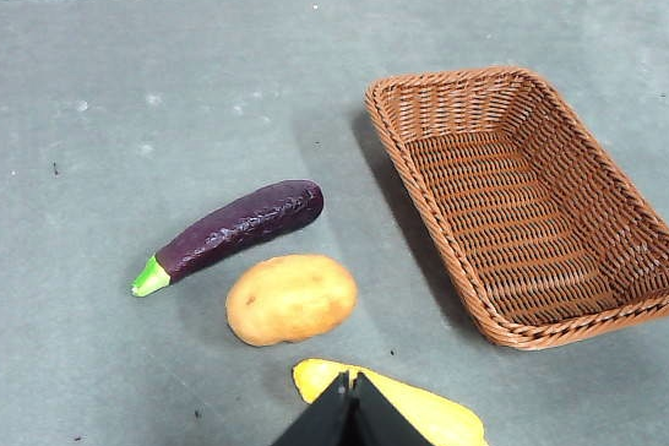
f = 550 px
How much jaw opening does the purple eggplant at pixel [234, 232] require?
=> 3.7 cm.
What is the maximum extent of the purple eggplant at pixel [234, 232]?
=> 15.8 cm.
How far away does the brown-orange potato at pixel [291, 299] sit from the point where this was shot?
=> 37.9 cm.
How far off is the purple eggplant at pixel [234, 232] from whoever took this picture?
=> 43.5 cm.
